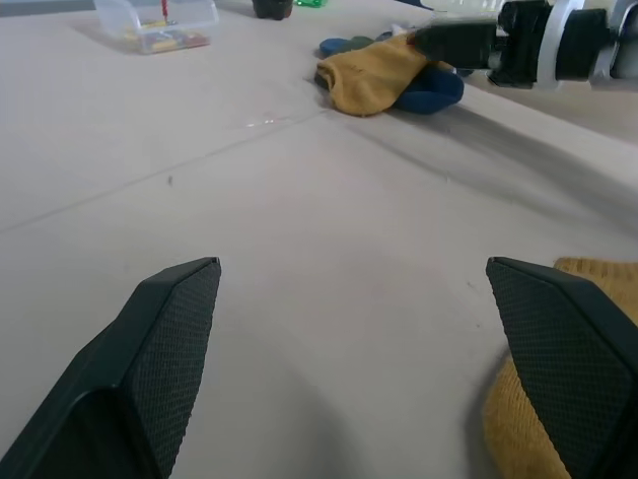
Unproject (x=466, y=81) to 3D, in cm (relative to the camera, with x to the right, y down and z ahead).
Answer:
(15.9, -17.1, 43.0)

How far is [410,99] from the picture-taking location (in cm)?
34.1

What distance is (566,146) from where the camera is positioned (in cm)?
32.6

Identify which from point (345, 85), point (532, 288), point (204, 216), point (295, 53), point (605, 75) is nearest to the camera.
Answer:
point (532, 288)

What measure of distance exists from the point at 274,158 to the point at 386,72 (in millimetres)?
164

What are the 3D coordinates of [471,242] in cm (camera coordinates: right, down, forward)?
(8.2, 0.1, 21.5)

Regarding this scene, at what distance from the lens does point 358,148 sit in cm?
28.8

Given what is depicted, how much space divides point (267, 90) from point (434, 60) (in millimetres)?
146

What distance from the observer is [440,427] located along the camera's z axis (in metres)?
0.13

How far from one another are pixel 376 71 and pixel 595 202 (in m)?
0.21

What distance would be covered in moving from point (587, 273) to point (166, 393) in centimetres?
19.6

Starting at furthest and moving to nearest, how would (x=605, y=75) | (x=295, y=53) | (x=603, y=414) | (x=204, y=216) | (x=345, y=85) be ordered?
(x=295, y=53)
(x=345, y=85)
(x=605, y=75)
(x=204, y=216)
(x=603, y=414)

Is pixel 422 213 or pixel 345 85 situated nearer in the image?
pixel 422 213

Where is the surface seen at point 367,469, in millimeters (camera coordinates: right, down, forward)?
(15, 70, 120)

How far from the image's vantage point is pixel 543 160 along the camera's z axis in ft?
0.99

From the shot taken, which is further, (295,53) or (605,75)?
(295,53)

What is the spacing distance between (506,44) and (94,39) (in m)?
0.41

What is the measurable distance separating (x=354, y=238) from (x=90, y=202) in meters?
0.14

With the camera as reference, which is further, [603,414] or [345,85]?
[345,85]

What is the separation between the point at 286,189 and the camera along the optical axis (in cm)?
23.7

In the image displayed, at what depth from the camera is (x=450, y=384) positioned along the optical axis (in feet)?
0.48

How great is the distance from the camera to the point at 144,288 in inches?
3.00

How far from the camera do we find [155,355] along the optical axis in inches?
2.56
